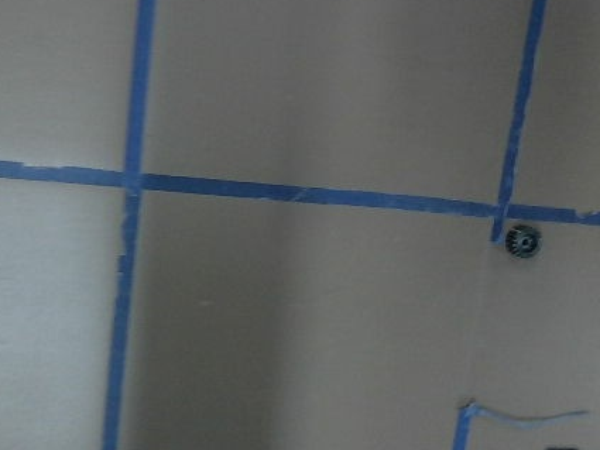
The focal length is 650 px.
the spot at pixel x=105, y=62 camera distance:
38.0 centimetres
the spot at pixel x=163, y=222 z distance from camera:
40.1 centimetres
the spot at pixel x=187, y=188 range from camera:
40.1 centimetres
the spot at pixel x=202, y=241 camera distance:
40.8 centimetres
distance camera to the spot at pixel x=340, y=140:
41.4 centimetres
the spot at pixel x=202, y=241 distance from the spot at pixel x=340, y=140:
10.8 centimetres
